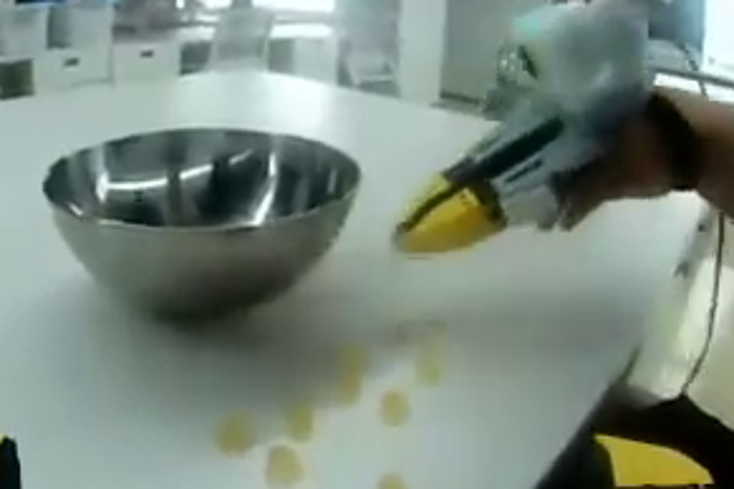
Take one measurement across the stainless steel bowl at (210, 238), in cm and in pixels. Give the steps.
Actual size ≈ 14.9 cm
Edges: (56, 223), (341, 223)
Size in the image = 341 - 56 = 285 px
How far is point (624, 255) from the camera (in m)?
0.416
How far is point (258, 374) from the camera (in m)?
0.273
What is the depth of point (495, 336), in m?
0.308
